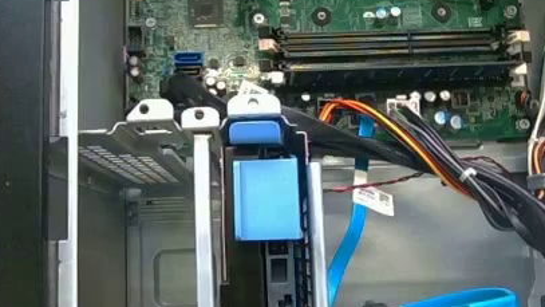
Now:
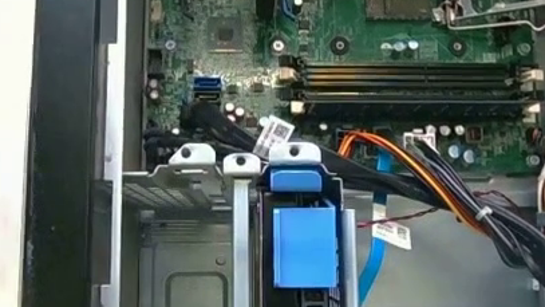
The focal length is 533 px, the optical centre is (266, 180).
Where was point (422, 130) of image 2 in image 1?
[406, 96]
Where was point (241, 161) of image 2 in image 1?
[200, 115]
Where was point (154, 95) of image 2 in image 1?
[135, 73]
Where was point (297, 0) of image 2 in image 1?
out of view
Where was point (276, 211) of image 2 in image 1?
[236, 163]
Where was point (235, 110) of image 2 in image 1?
[216, 84]
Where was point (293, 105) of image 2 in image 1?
[274, 75]
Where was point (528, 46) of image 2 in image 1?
[514, 8]
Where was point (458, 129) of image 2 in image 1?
[444, 94]
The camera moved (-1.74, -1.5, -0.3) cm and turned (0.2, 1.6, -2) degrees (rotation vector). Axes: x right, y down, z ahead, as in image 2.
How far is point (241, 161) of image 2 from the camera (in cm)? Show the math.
Same point in image 1: (200, 115)
Lens distortion: small
Without the rotation = (200, 115) rotated by (-0.2, -1.6, 2) degrees = (187, 114)
Disparity in x = 187 - 241 = -54 px
Pixels from centre = 187 - 266 = -79 px
Depth = (focal length * move right - pixels from centre * move ahead) / disparity = (533 * (-1.74) - (-79) * (-0.3)) / (-54) = (-927.42 - 23.7) / (-54) = -951.12 / (-54) = 17.6 cm
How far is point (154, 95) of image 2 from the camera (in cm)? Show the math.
Same point in image 1: (135, 73)
Lens distortion: small
Without the rotation = (135, 73) rotated by (-0.2, -1.6, 2) degrees = (123, 69)
Disparity in x = 123 - 154 = -31 px
Pixels from centre = 123 - 266 = -143 px
Depth = (focal length * move right - pixels from centre * move ahead) / disparity = (533 * (-1.74) - (-143) * (-0.3)) / (-31) = (-927.42 - 42.9) / (-31) = -970.32 / (-31) = 31.3 cm
